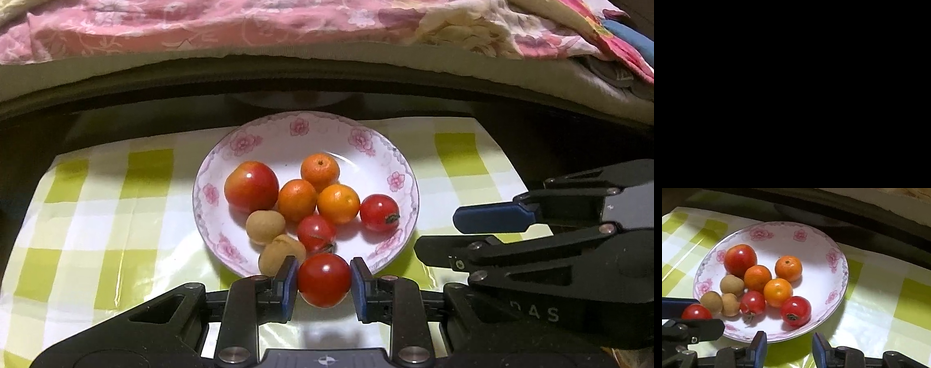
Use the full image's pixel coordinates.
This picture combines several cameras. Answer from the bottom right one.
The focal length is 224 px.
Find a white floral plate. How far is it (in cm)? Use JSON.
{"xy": [817, 248], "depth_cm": 29.1}
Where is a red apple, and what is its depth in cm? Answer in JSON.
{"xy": [740, 260], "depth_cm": 26.4}
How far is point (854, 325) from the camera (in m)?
0.24
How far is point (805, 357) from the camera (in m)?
0.22
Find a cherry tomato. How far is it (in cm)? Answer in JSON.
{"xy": [696, 312], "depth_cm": 17.2}
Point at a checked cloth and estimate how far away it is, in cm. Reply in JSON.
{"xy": [907, 311], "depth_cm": 23.9}
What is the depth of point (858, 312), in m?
0.25
